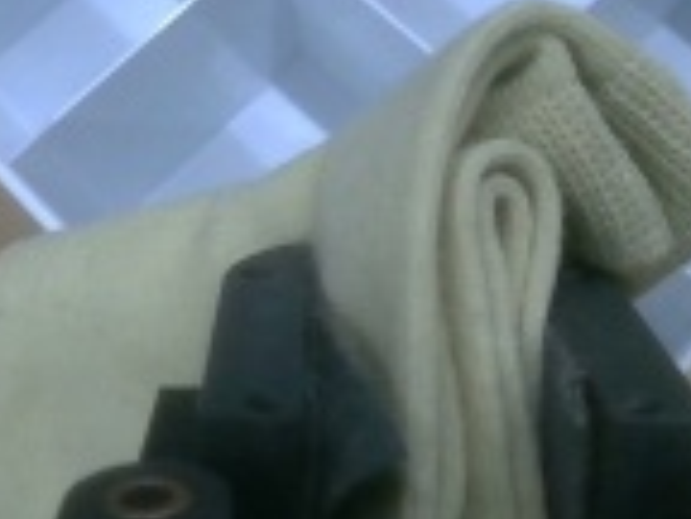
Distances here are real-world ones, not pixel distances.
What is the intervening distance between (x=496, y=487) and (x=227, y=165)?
7.71 inches

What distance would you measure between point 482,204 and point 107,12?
221 mm

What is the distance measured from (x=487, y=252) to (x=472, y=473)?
0.018 m

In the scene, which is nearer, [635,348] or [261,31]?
[635,348]

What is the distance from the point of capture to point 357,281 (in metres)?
0.090

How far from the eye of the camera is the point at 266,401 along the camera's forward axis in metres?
0.074

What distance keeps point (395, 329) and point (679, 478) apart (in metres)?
0.024

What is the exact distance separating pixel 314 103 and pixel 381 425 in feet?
0.644

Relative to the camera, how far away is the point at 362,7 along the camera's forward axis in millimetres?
223

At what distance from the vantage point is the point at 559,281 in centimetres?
9.5

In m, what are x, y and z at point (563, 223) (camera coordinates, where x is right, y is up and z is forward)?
(0.020, 0.003, 0.098)

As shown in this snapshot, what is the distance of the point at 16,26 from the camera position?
0.917 feet

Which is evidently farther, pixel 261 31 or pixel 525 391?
pixel 261 31

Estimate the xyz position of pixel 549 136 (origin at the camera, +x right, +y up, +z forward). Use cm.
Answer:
(1.8, 1.1, 9.4)

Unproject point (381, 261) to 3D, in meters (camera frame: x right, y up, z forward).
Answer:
(0.003, 0.000, 0.087)

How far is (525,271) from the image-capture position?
91 mm

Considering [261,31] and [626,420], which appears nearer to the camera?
[626,420]

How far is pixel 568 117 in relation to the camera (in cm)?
9.3

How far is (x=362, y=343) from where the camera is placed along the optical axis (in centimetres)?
8.8

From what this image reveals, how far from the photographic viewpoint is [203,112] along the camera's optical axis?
0.261 meters
